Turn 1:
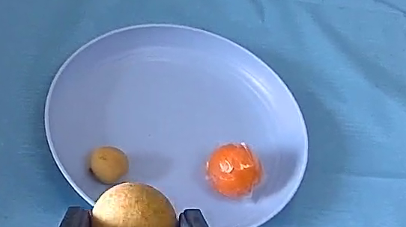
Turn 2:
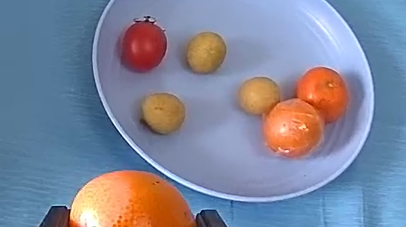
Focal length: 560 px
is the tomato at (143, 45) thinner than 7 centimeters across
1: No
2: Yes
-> 2
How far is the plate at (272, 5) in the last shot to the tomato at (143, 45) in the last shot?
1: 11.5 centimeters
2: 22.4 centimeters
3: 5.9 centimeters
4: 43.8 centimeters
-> 1
